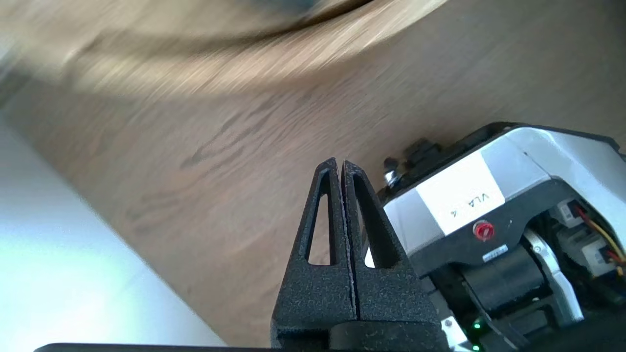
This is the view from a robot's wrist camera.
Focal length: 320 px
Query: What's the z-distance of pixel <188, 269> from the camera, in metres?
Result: About 0.855 metres.
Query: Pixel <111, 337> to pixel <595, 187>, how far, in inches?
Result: 36.5 inches or so.
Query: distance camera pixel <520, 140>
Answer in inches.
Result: The depth is 18.1 inches.
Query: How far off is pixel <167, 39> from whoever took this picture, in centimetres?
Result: 15.1 centimetres.
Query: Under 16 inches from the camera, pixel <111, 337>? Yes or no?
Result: No
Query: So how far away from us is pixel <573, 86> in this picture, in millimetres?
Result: Its depth is about 657 millimetres.
